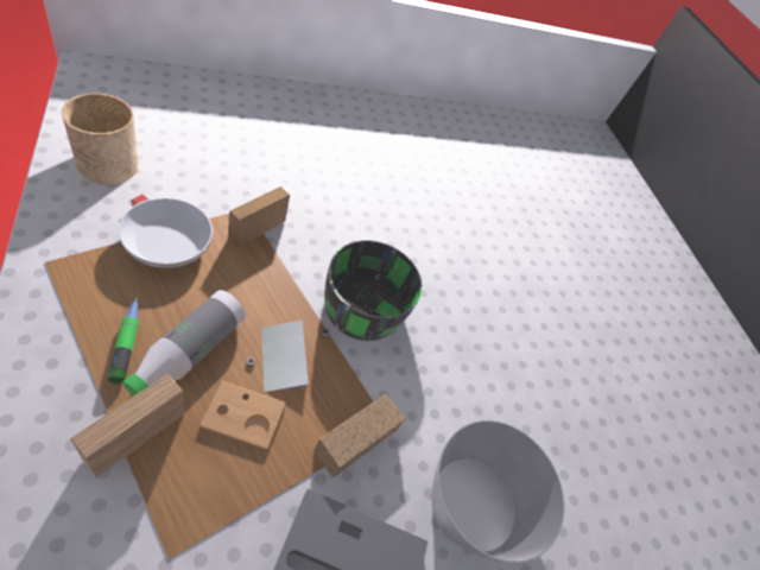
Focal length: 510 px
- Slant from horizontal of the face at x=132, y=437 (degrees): 90
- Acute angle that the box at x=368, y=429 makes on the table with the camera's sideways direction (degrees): 39
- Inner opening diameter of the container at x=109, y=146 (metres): 0.08
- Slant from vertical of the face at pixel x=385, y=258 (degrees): 4
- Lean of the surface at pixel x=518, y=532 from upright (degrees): 19
